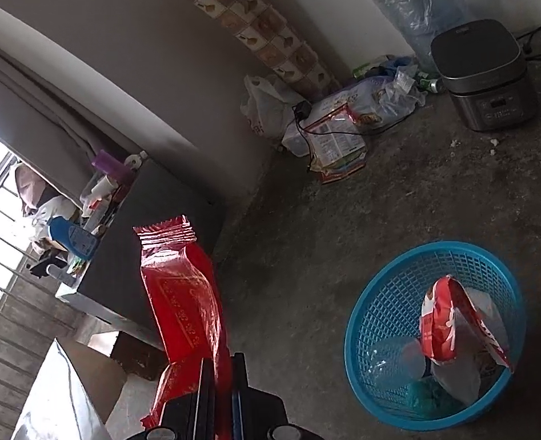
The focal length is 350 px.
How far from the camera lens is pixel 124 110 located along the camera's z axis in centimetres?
119.6

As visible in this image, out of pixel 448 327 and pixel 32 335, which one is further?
pixel 32 335

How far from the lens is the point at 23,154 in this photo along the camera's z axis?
1.134m

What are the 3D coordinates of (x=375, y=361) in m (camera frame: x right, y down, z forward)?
(0.145, 0.180, 0.426)

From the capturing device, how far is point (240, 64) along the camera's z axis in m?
1.391

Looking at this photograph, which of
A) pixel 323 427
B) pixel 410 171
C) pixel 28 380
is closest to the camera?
pixel 323 427

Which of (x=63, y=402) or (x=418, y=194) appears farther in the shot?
(x=418, y=194)

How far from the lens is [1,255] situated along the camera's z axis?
1.805m

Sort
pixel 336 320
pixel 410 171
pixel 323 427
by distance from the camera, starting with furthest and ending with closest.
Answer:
1. pixel 410 171
2. pixel 336 320
3. pixel 323 427

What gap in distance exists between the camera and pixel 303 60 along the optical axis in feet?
4.229

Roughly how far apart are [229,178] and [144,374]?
2.622 ft

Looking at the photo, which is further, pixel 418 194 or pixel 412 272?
pixel 418 194

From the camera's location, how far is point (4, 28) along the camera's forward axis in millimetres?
878

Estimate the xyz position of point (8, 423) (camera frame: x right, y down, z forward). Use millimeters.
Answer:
(-1792, 1353, 1617)

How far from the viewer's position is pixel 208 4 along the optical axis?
108.5 cm

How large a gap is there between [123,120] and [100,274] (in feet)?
2.043

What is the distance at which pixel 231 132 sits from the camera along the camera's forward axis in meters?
1.345

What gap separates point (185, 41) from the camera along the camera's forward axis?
124.8cm

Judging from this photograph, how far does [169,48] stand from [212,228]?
73.6cm

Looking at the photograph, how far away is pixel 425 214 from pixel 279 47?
0.836 meters

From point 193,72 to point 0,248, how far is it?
1.722 meters

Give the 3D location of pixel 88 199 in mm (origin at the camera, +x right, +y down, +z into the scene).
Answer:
(-714, -102, 1270)

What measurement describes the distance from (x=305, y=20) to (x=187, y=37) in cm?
47.0
